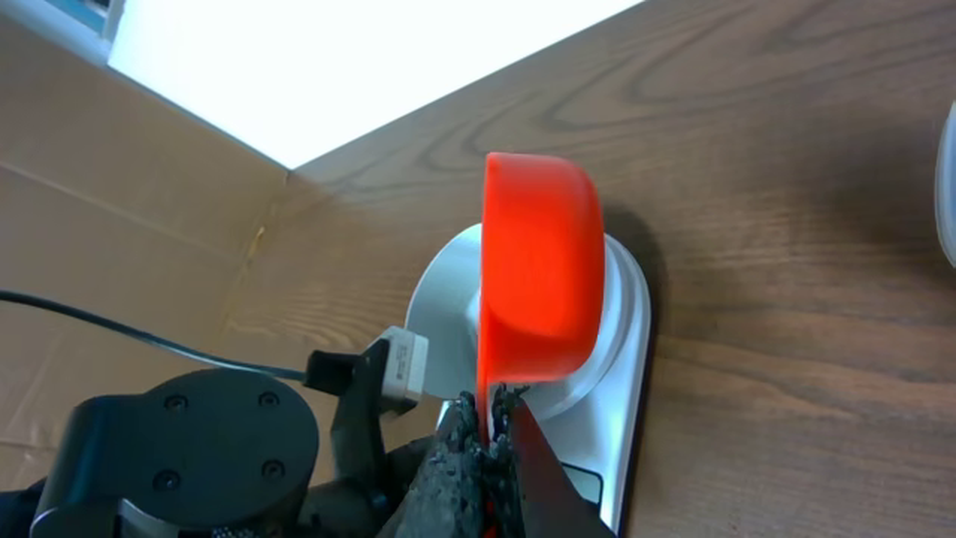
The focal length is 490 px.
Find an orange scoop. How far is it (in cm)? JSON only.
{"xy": [542, 229], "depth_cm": 9.3}
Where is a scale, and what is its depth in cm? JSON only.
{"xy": [583, 405], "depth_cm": 28.7}
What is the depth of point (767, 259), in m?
0.271
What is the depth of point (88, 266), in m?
0.789
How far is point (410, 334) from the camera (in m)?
0.269
